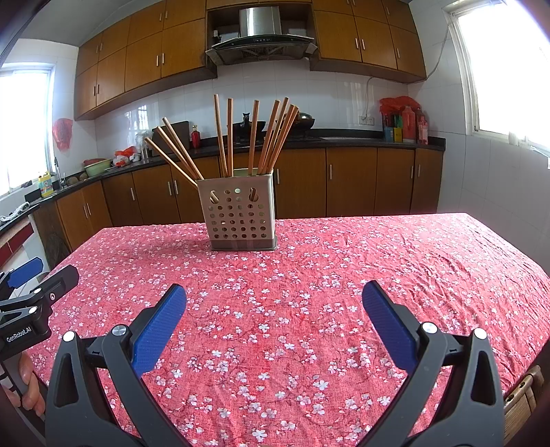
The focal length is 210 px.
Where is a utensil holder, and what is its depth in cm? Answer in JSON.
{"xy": [239, 221], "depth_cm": 37.4}
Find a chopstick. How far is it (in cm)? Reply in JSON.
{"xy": [222, 155], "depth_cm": 31.9}
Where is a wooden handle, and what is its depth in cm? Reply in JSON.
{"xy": [264, 149], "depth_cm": 30.3}
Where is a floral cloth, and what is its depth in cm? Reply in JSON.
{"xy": [275, 354], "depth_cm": 19.4}
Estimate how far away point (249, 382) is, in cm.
16.3
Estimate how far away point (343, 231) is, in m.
0.447
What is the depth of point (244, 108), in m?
1.751
